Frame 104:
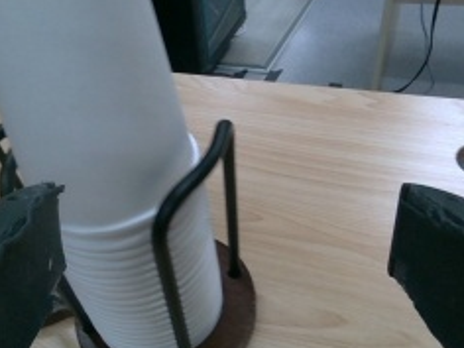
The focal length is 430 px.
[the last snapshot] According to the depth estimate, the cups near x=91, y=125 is 0.131 meters from the camera.
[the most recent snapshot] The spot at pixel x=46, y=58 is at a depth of 0.118 meters.
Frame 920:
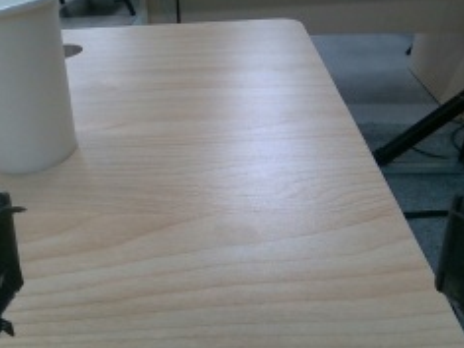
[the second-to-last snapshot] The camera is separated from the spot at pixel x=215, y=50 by 1.800 meters.
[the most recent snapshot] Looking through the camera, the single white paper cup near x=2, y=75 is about 0.198 meters away.
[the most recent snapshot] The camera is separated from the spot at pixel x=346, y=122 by 0.281 meters.
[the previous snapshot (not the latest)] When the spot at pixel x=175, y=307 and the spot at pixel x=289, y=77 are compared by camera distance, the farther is the spot at pixel x=289, y=77.
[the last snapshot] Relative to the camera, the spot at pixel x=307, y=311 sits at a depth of 0.159 meters.
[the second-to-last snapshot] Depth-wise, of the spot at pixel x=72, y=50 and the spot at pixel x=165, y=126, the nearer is the spot at pixel x=72, y=50.
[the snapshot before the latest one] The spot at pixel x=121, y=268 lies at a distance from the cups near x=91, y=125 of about 0.064 meters.
